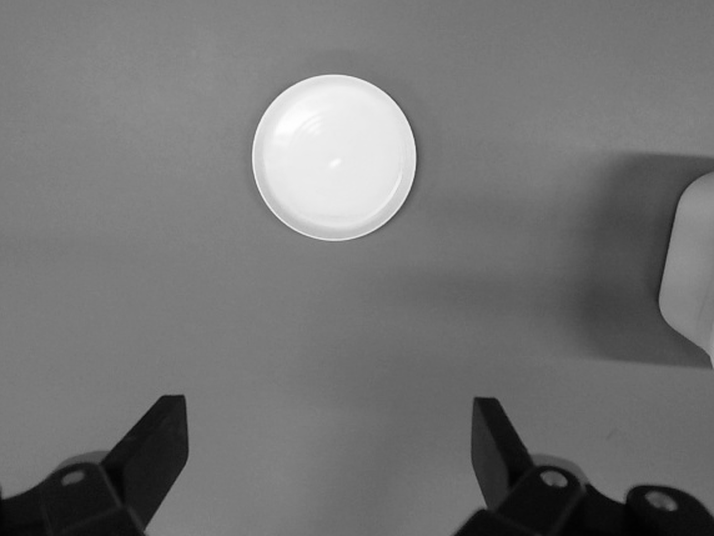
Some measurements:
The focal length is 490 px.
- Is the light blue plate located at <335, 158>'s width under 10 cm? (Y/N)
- N
